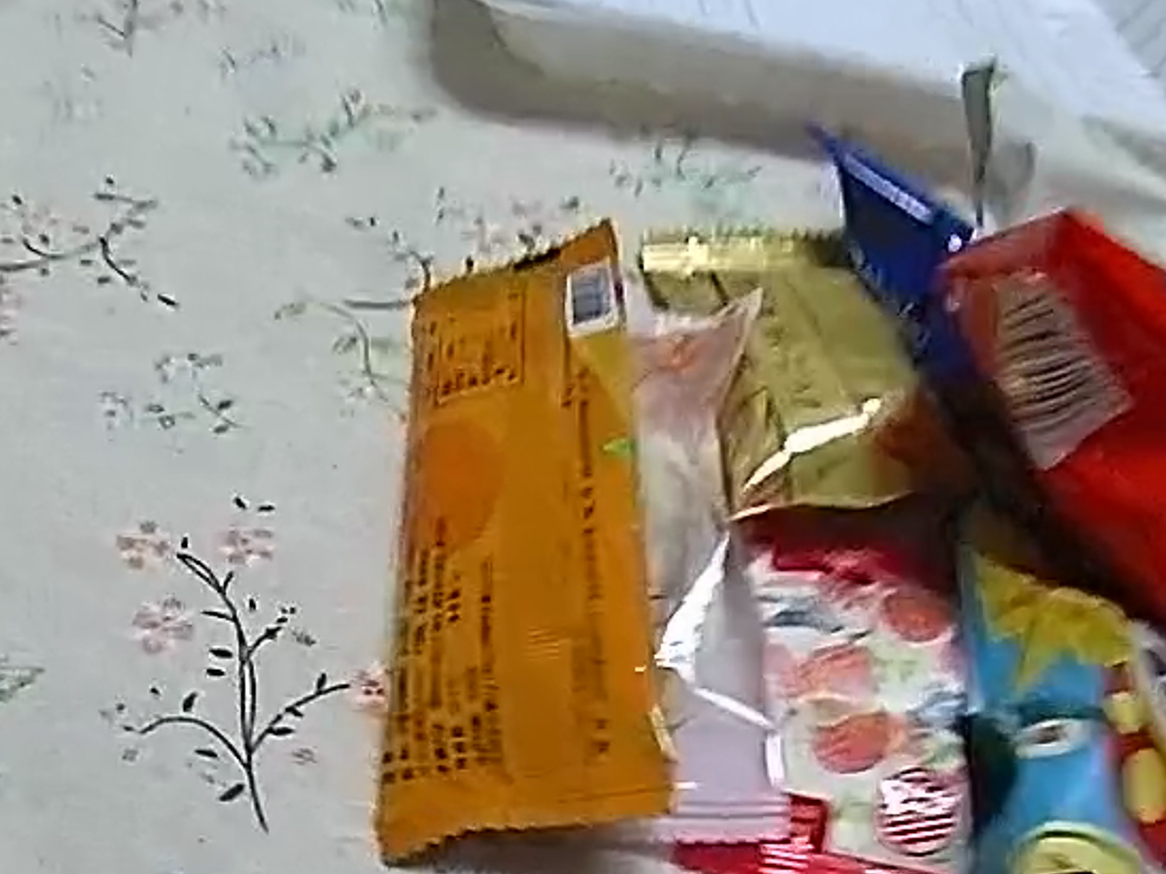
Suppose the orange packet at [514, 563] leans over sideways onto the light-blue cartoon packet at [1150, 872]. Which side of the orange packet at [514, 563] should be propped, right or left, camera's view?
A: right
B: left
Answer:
A
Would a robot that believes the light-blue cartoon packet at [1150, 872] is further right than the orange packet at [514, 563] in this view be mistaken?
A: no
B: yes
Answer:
A
